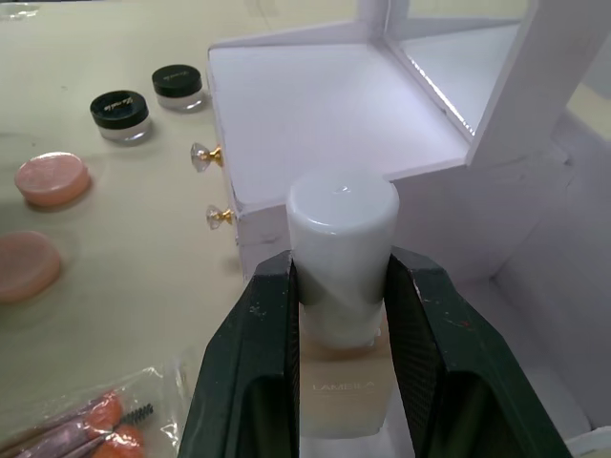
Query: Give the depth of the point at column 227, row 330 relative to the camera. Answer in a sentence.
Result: That's 3 in.
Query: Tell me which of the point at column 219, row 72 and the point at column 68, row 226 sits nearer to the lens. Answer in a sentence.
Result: The point at column 219, row 72 is closest.
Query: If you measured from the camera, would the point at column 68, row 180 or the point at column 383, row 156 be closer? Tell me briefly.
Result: Going with the point at column 383, row 156.
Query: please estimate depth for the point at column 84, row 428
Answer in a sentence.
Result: It's roughly 8 in from the lens.
